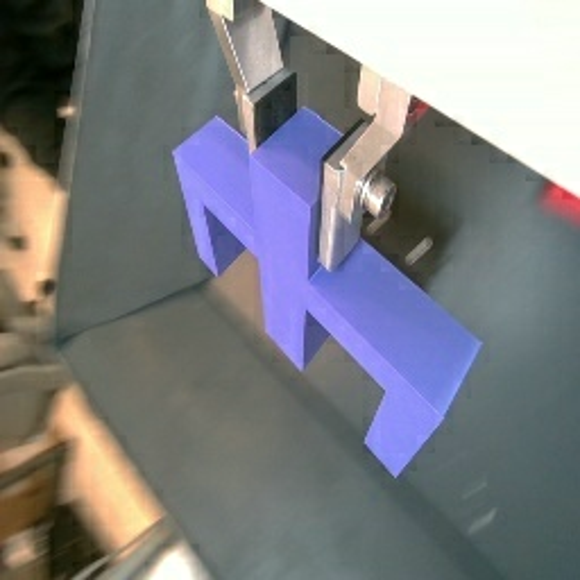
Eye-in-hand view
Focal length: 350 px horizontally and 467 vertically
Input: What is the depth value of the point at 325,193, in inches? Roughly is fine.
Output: approx. 5 in
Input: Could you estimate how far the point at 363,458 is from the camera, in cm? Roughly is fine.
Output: approx. 44 cm
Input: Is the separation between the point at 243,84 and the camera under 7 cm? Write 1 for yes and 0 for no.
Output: 0
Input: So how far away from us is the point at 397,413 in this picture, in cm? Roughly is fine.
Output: approx. 14 cm
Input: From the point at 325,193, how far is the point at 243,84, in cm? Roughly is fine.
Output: approx. 4 cm
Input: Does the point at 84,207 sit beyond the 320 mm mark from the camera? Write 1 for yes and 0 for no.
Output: 1
